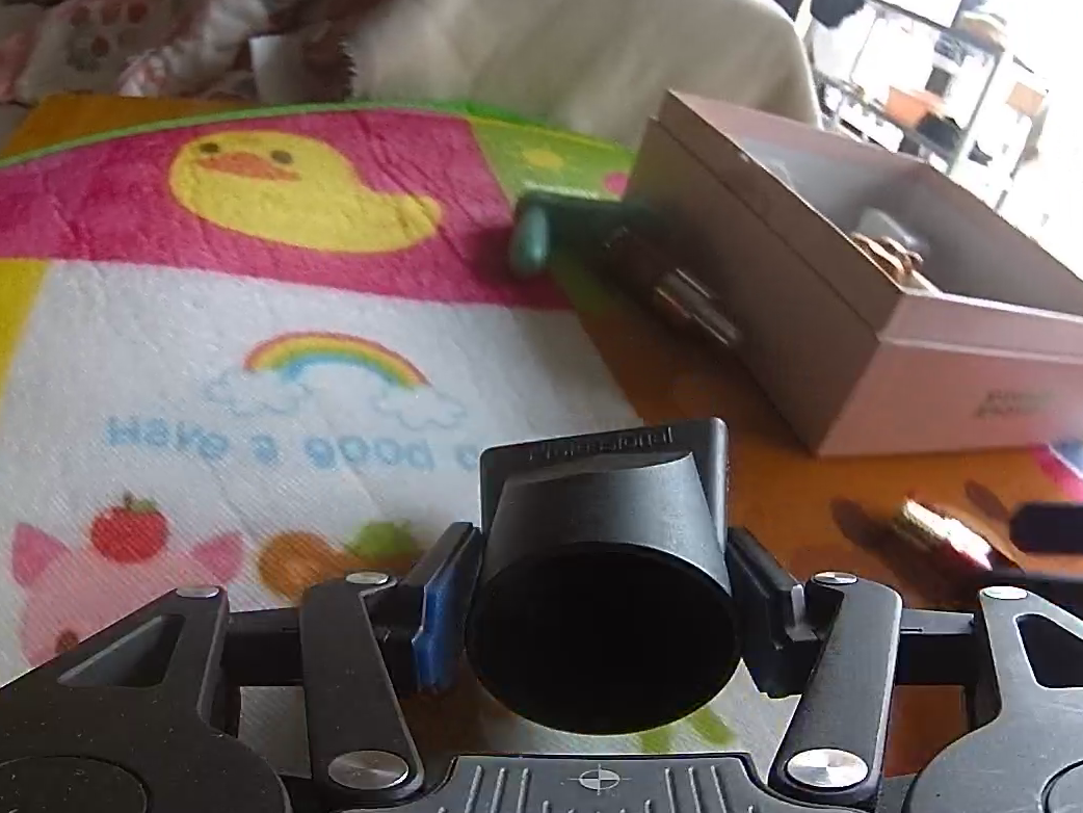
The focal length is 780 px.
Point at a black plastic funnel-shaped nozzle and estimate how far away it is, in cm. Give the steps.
Position in the image: (602, 624)
Endpoints: (470, 616), (727, 575)
Span in pixels = sqrt((727 - 470)**2 + (616 - 575)**2) = 260 px
Physical span ~ 3.9 cm
Depth = focal length * physical span / span in pixels = 780 * 3.9 / 260 = 11.7 cm
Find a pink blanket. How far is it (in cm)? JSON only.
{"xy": [175, 28], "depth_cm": 42.5}
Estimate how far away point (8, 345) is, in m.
0.17
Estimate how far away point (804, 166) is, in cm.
42.4
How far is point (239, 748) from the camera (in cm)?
5.9
